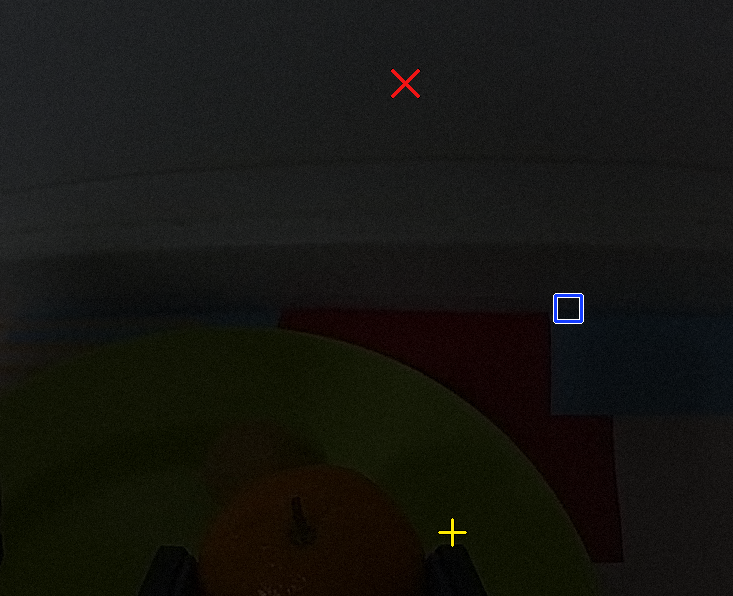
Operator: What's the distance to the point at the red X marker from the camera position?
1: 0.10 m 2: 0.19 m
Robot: 2
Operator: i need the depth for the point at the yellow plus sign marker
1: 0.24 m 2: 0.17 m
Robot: 2
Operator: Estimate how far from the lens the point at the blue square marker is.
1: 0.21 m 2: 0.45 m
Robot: 1
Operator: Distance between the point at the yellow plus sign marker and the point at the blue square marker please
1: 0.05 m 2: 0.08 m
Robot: 2
